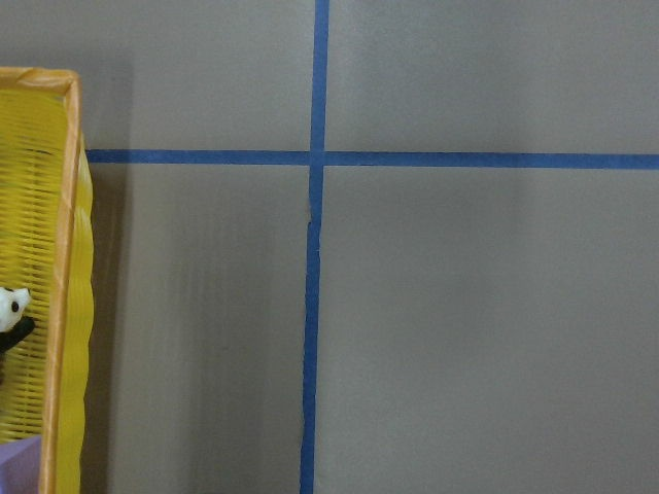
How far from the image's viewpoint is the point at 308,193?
1.110 ft

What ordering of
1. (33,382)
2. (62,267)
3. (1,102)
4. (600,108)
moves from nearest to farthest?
(62,267), (1,102), (600,108), (33,382)

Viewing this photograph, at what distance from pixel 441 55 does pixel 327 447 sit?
0.286 metres

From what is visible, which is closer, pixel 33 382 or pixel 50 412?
pixel 50 412

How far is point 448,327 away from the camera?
32.9 cm

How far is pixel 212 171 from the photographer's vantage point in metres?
0.343

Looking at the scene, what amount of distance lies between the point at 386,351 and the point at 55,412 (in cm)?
20.9

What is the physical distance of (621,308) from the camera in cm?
32.0

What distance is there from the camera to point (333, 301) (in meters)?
0.336

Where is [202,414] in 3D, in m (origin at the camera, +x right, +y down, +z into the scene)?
(-0.092, 0.121, 0.342)

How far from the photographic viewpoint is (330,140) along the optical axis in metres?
0.337

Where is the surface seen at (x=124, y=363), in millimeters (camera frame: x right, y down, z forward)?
(-151, 86, 347)

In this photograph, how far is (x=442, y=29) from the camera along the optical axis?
0.331 meters

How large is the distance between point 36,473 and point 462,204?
345mm

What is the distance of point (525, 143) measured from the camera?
1.070ft

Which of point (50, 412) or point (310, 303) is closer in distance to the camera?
point (50, 412)

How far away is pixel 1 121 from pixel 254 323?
0.221 meters

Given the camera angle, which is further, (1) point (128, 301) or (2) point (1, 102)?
(1) point (128, 301)

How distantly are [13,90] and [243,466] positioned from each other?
28.9 centimetres

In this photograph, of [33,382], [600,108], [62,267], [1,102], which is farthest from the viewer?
[33,382]

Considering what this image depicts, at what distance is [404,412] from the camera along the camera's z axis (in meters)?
0.331

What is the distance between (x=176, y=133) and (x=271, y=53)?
0.294ft

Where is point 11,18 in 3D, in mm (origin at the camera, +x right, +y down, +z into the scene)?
(-242, -173, 359)
